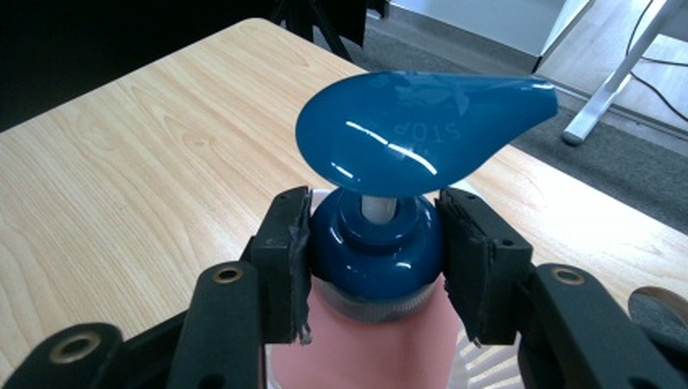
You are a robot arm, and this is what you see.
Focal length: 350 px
depth reading for the point at 211,198	30.5 centimeters.
more remote of the point at 458,263 and the point at 262,114	The point at 262,114.
the pink pump bottle camera range	9.4 centimeters.
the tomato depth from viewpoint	Can't see any tomato.
